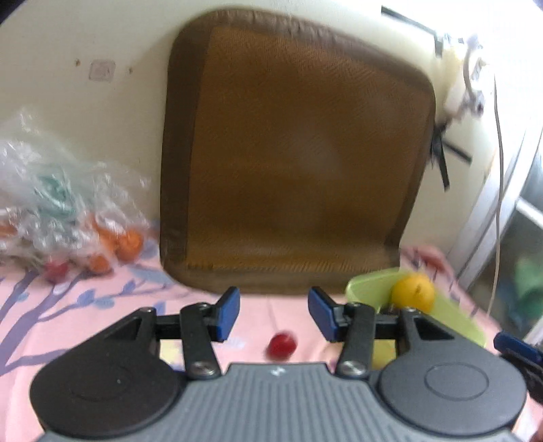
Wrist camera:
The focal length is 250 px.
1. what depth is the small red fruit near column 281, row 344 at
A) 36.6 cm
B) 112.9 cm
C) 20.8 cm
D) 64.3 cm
C)
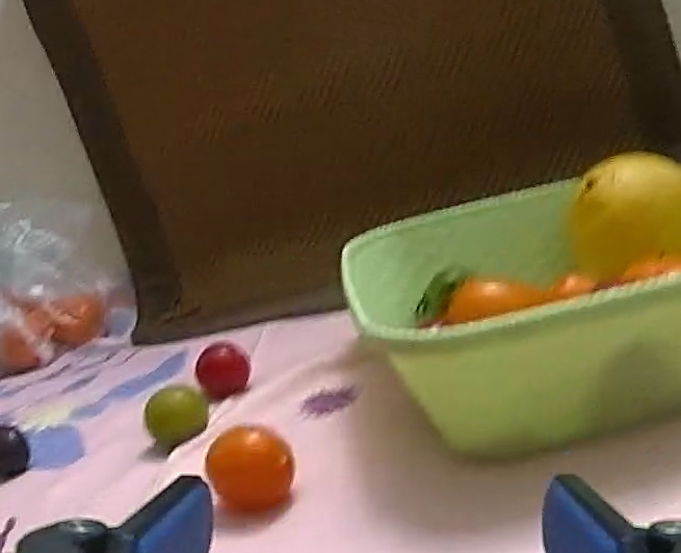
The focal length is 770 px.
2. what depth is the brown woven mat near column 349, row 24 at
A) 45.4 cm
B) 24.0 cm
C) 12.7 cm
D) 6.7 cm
A)
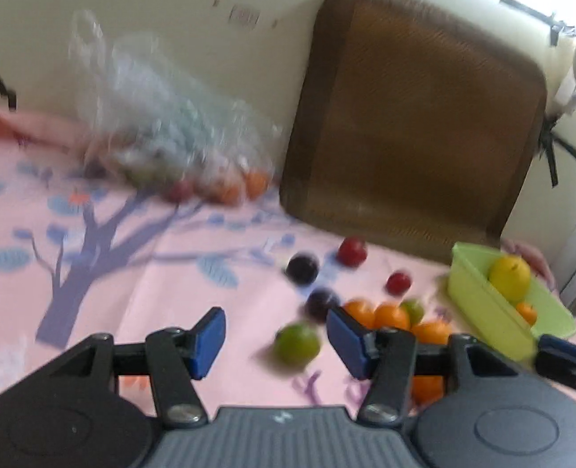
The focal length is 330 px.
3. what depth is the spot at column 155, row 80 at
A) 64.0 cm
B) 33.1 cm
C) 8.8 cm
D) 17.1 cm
B)
